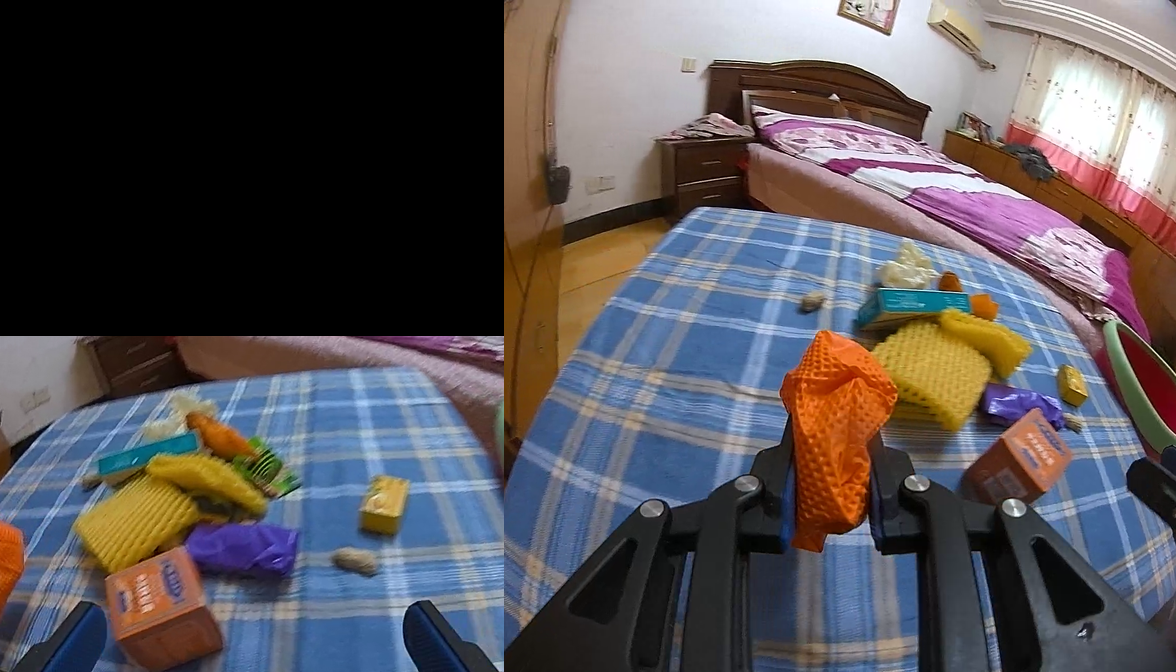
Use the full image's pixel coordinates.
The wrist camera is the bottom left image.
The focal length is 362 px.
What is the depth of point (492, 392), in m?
0.568
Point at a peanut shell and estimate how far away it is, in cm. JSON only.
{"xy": [354, 562], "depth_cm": 21.1}
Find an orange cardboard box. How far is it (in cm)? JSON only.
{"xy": [160, 608], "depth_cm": 16.4}
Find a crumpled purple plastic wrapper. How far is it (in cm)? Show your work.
Position in the image: (242, 549)
Opposite edges: (238, 575), (241, 523)
Span in pixels = sqrt((241 - 238)^2 + (575 - 523)^2) = 52 px
Actual span ≈ 3.3 cm
Depth = focal length * actual span / span in pixels = 362 * 3.3 / 52 = 23.0 cm
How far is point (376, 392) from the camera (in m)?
0.392
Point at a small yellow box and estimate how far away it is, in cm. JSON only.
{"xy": [383, 505], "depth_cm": 22.8}
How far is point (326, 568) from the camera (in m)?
0.219
